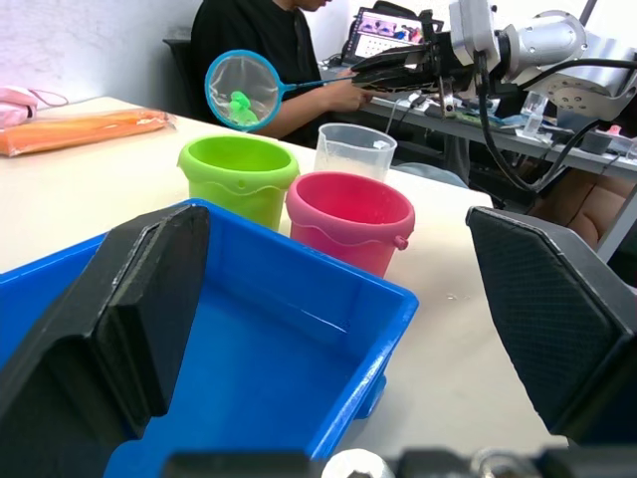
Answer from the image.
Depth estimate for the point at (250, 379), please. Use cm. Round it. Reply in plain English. The point at (250, 379) is at a depth of 25 cm.
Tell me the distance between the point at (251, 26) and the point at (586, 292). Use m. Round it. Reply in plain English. The estimated distance from the point at (586, 292) to the point at (251, 26) is 1.07 m.
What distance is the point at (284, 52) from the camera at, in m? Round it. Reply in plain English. Along the camera's viewing axis, the point at (284, 52) is 1.02 m out.
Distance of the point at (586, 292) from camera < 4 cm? no
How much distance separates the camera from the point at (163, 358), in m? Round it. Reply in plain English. Seen from the camera, the point at (163, 358) lies at a depth of 0.07 m.
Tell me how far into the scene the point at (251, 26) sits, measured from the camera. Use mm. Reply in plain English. The distance from the camera to the point at (251, 26) is 962 mm.
